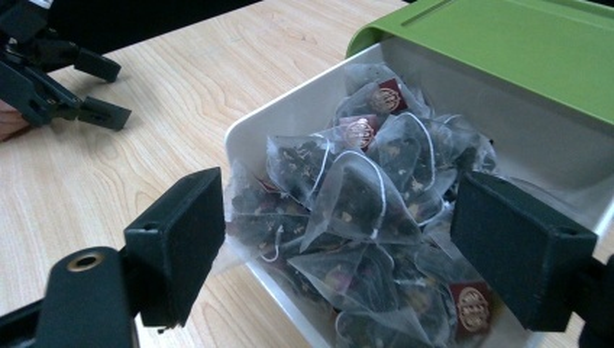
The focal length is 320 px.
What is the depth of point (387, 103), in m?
0.174
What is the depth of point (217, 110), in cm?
33.1
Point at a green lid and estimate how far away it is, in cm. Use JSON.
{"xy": [537, 42], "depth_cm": 17.0}
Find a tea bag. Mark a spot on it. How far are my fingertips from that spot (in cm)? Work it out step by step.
Where the fingertips would meet: pixel (331, 198), depth: about 11.2 cm
Tea bag: pixel (361, 213), depth: about 12.9 cm
Forward = object depth - fingertip depth = 12.9 - 11.2 = 1.7 cm
Right of the fingertips: about 1.4 cm
Down from the fingertips: about 0.8 cm
Total distance = sqrt(forward^2 + right^2 + down^2) = sqrt(1.7^2 + 1.4^2 + 0.8^2) = 2.3 cm
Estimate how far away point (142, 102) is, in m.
0.343
